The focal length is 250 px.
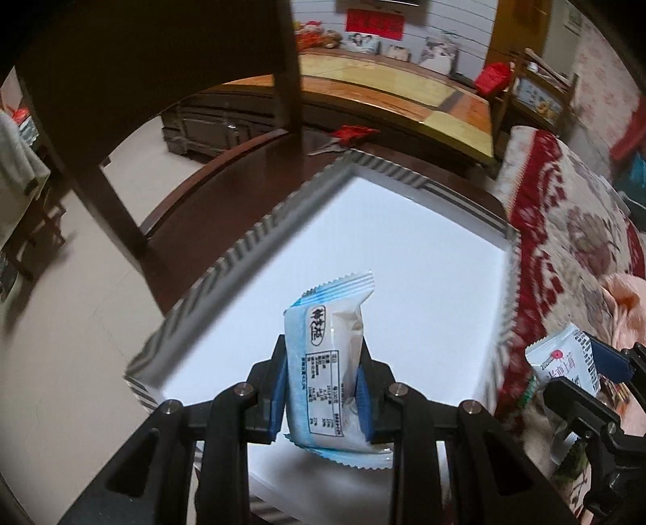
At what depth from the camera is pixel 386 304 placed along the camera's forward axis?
20.0 cm

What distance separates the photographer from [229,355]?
17.2cm

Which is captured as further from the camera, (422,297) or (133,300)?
(133,300)

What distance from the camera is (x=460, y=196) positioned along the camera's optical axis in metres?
0.232

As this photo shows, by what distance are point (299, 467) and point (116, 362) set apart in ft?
2.503

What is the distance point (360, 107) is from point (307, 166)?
280mm

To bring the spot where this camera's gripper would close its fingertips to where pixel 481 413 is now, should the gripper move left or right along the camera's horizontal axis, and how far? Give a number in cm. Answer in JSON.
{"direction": "right", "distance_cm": 5.3}

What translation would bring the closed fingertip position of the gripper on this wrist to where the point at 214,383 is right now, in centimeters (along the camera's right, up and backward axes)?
(-7.8, -4.3, -2.9)

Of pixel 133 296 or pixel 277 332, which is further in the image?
pixel 133 296

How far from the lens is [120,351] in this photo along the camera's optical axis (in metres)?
0.569

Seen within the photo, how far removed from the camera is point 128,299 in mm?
665

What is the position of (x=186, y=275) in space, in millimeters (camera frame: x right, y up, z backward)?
(-130, 3, -217)

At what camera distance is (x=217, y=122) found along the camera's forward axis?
756mm

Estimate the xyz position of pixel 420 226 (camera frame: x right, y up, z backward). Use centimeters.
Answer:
(11.1, 5.7, -25.1)

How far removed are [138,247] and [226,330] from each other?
15.9cm

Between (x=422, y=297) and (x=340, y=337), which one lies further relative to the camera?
(x=422, y=297)

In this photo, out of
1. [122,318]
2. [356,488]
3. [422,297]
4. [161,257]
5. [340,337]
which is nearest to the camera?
[340,337]

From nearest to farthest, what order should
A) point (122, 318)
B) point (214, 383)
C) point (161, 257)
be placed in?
point (214, 383) < point (161, 257) < point (122, 318)

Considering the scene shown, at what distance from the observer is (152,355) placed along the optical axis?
145mm

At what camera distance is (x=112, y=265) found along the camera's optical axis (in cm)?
73.2

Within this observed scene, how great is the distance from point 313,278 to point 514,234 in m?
0.231

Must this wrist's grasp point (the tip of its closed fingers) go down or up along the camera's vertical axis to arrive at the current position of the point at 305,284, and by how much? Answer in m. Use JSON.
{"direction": "up", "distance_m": 0.030}

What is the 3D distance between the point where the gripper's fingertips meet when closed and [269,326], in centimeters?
6.8

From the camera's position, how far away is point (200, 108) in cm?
73.9

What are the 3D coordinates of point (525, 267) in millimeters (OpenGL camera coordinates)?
(279, 15, -250)

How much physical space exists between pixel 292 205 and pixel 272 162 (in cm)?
14.1

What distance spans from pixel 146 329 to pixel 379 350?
0.737 metres
